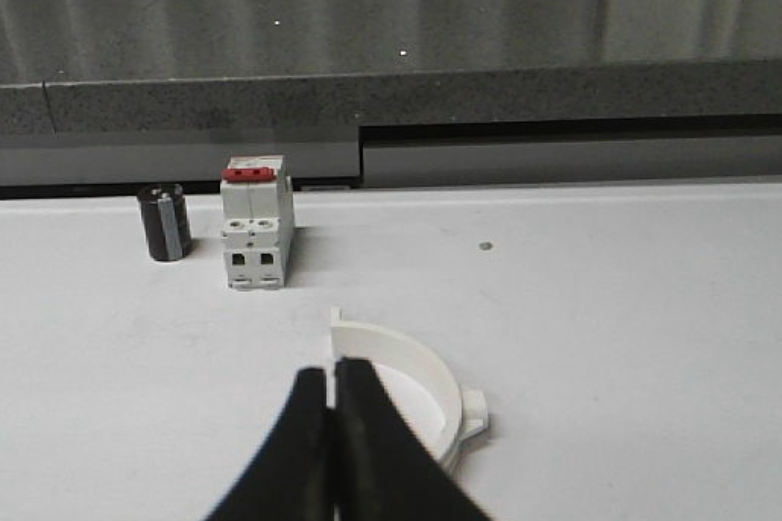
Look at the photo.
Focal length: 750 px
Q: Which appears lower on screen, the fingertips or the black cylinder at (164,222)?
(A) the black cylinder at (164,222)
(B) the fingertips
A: B
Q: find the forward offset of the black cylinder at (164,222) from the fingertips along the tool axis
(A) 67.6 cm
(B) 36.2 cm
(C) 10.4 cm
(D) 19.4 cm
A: B
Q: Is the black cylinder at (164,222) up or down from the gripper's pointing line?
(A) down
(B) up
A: A
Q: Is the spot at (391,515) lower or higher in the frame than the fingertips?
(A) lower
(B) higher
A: A
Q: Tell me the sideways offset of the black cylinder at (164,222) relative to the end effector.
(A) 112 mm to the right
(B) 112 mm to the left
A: B
